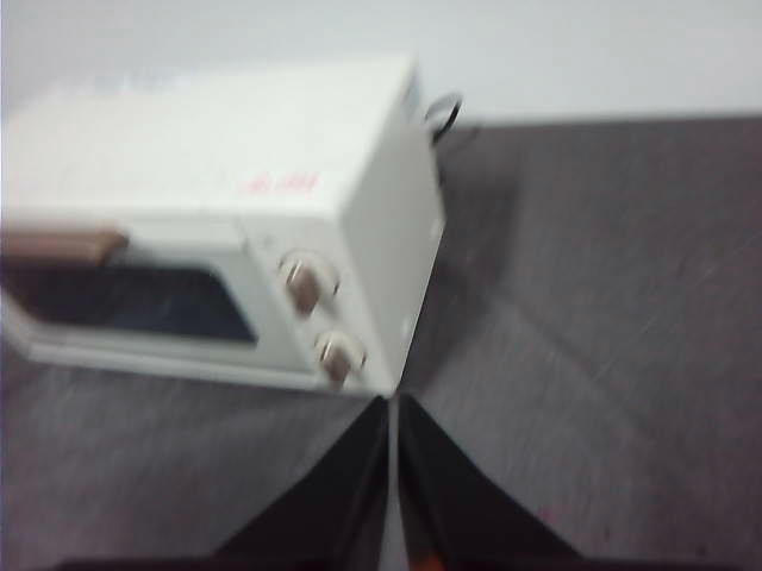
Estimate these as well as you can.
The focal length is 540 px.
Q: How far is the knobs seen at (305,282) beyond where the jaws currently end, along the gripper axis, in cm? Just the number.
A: 18.2
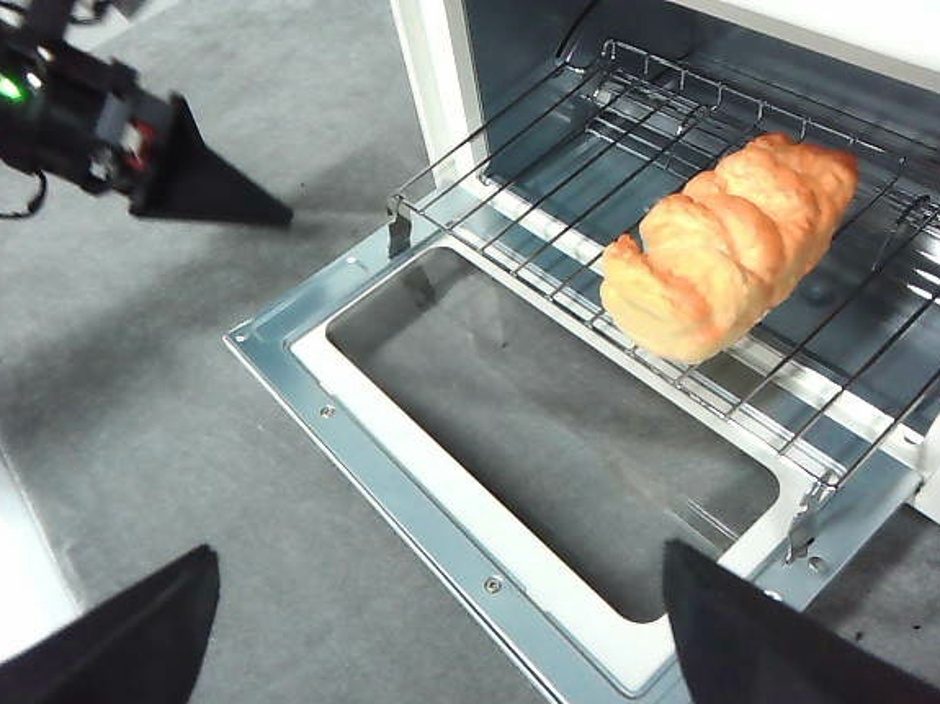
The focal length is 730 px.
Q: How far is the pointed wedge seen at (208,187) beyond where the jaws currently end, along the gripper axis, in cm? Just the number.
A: 29.1
